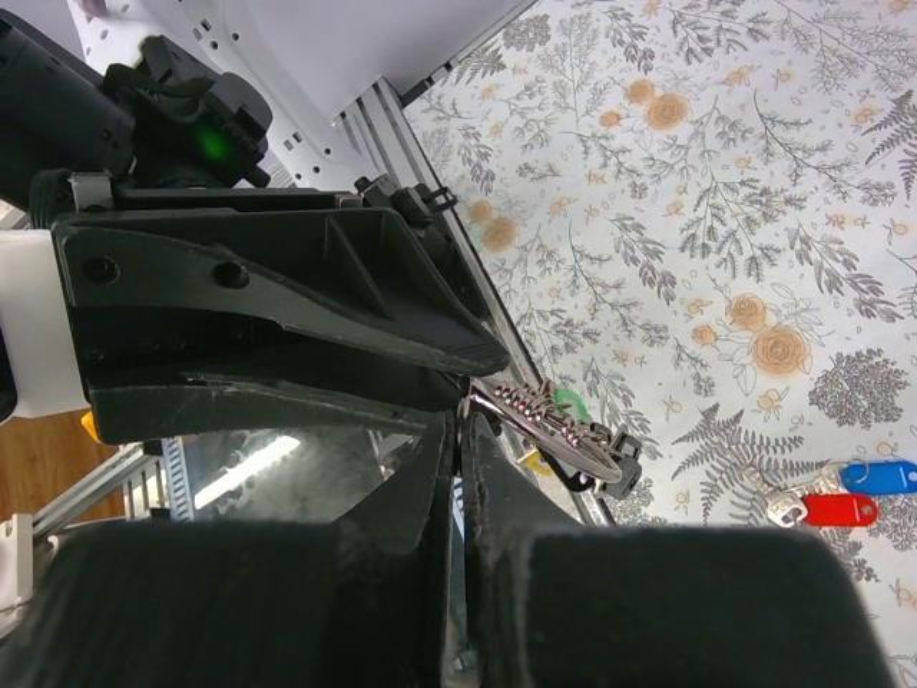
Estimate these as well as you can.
Operator: the red key at (828, 509) less than 15 centimeters from the end effector fingertips
Options: No | Yes
Robot: No
Operator: lateral offset of the blue key at (883, 476) from the gripper fingers?
Options: 29 centimeters to the right | 29 centimeters to the left
Robot: 29 centimeters to the right
Operator: Please estimate how far the blue key at (883, 476) lies ahead of the gripper tips along its pointing axis.
Options: 7 centimeters | 10 centimeters | 14 centimeters
Robot: 10 centimeters
